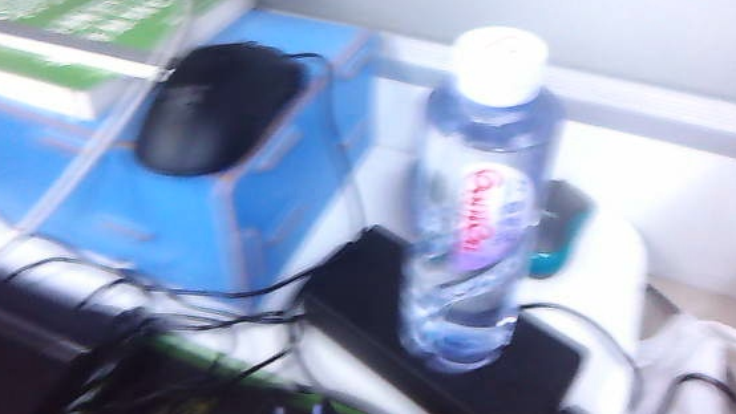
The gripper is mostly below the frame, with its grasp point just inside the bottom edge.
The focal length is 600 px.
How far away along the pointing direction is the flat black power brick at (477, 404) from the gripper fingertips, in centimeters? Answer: 14.5 centimeters
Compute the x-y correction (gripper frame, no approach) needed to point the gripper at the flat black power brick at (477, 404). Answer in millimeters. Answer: right: 70 millimeters, then down: 191 millimeters
